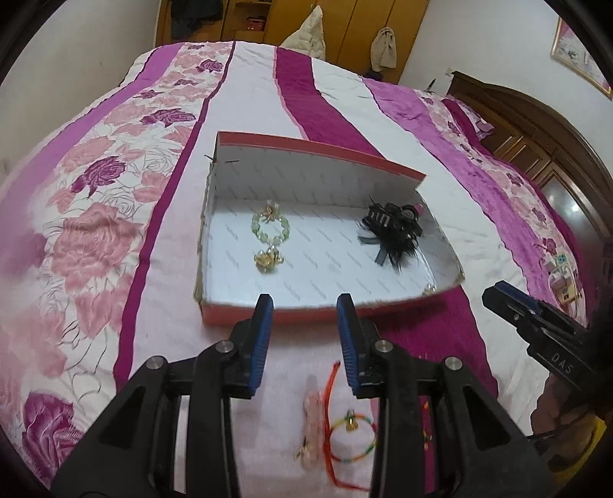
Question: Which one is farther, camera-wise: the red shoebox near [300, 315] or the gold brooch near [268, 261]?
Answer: gold brooch

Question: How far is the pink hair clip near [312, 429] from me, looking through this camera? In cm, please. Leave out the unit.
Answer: 13

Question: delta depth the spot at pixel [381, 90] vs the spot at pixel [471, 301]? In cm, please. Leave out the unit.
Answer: 68

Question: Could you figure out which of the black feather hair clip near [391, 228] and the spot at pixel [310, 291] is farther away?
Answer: black feather hair clip near [391, 228]

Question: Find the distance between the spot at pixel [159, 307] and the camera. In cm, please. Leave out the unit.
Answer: 17

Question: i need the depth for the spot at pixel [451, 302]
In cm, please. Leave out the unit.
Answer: 25

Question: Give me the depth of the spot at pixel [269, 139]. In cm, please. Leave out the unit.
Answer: 22

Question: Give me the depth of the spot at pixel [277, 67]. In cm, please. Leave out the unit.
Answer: 81

